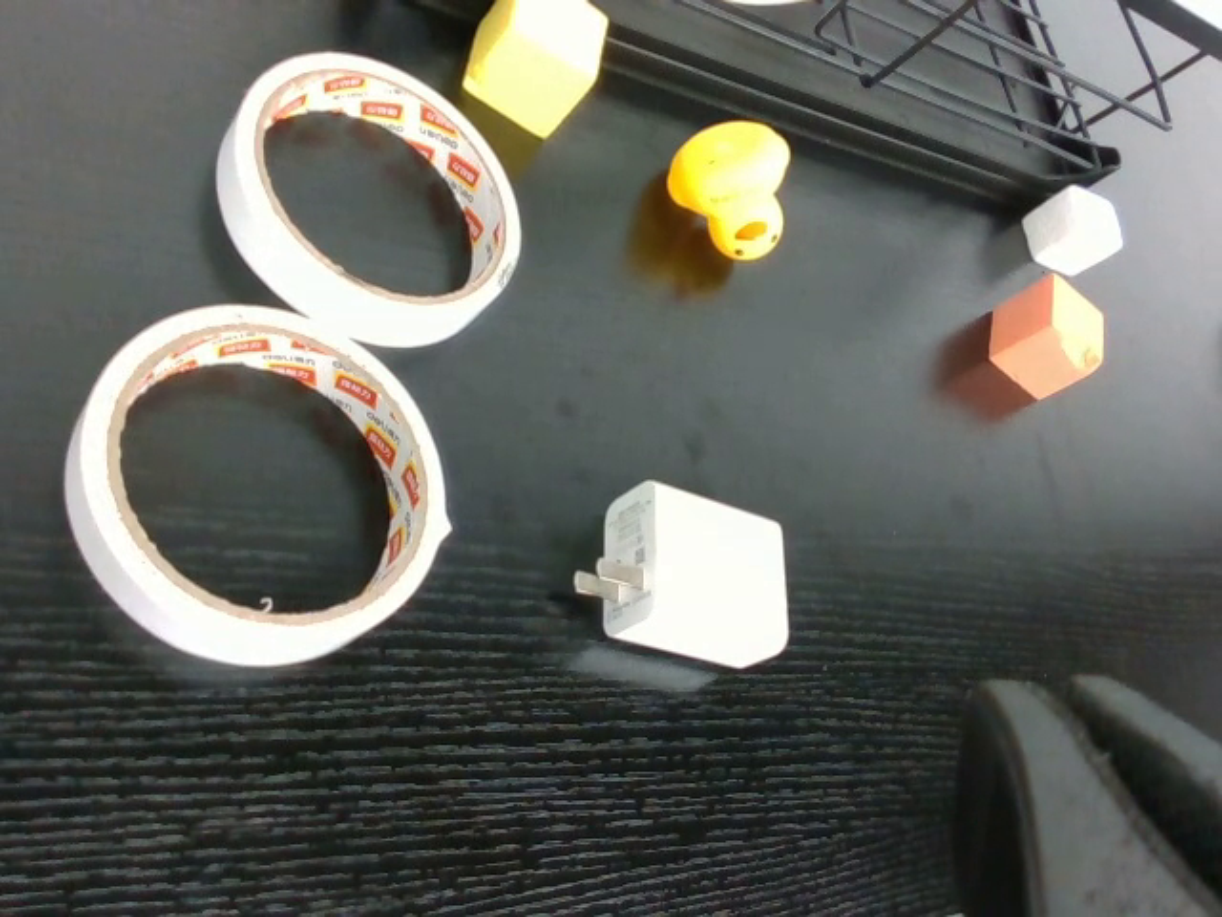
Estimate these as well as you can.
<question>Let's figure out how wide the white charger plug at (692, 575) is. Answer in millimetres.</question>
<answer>62 millimetres</answer>
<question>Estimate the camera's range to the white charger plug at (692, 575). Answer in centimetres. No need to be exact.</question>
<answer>35 centimetres</answer>
